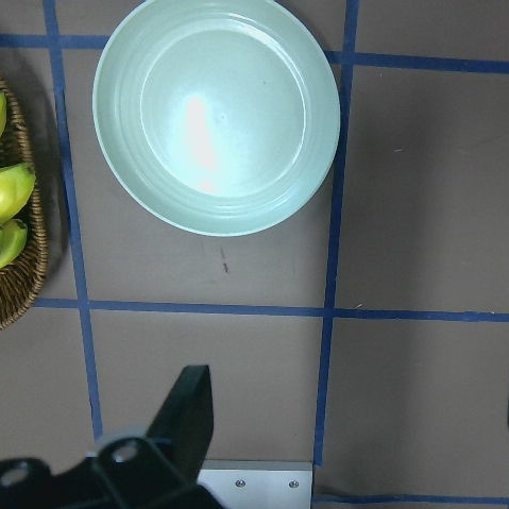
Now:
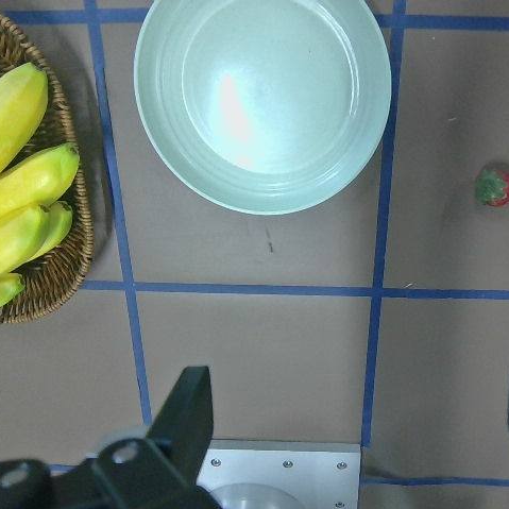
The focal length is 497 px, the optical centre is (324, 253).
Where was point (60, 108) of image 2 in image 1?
[17, 129]
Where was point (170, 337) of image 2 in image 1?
[124, 355]
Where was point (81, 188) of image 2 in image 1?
[36, 207]
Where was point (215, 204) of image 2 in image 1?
[171, 225]
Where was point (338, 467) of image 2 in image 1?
[290, 485]
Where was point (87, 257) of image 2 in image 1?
[41, 275]
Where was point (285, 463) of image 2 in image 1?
[237, 483]
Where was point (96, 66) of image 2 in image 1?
[56, 89]
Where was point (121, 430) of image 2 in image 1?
[71, 451]
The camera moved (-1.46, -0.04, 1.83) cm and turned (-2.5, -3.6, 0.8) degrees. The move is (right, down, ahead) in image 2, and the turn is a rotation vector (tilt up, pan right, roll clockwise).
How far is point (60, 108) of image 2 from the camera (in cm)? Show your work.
Same point in image 1: (17, 129)
Lens distortion: small
Corrected for the turn = (17, 129) rotated by (2.5, 3.6, -0.8) degrees = (54, 115)
Shift in y = 115 - 108 = 7 px, too small to triangulate
Depth: about 37.4 cm
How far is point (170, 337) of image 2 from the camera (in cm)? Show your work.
Same point in image 1: (124, 355)
Lens distortion: small
Corrected for the turn = (124, 355) rotated by (2.5, 3.6, -0.8) degrees = (162, 333)
Shift in x = 162 - 170 = -8 px, too small to triangulate
Depth: about 49.8 cm
